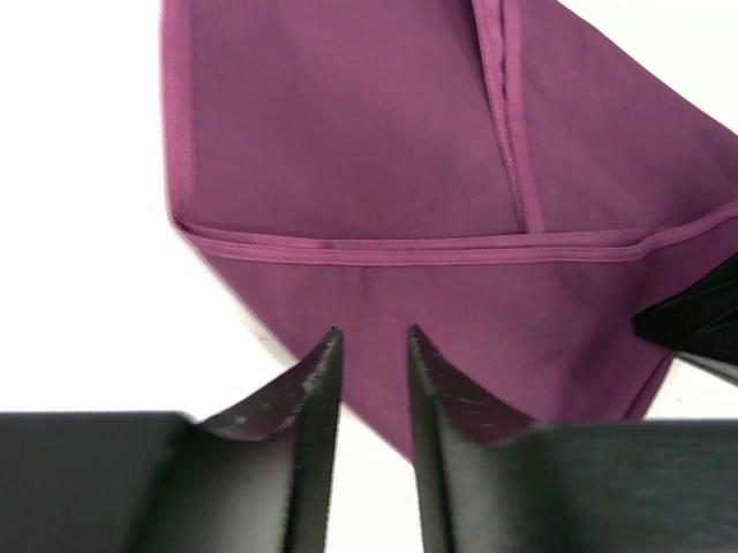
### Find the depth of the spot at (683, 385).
about 23.4 centimetres

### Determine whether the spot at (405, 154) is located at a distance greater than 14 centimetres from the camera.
yes

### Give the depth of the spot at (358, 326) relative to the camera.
about 22.7 centimetres

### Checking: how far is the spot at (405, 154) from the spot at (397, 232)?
about 4.2 centimetres

